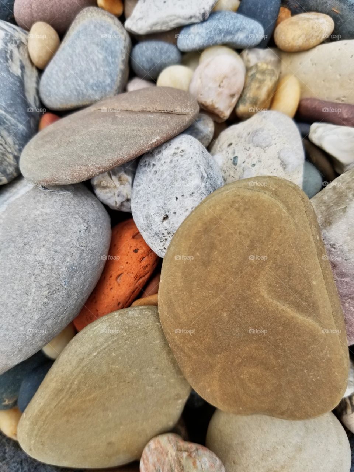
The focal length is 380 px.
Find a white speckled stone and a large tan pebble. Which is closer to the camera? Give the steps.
White speckled stone: at (171, 188), depth ≈ 17.9 cm
Large tan pebble: at (218, 85), depth ≈ 20.1 cm
Comparison: 17.9 < 20.1
Answer: white speckled stone
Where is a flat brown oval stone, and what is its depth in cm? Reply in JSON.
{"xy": [254, 303], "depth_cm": 16.7}
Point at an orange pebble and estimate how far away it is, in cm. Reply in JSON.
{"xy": [120, 274], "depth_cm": 20.1}
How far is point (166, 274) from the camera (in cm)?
17.1
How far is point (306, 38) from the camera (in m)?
0.210
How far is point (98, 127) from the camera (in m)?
0.188
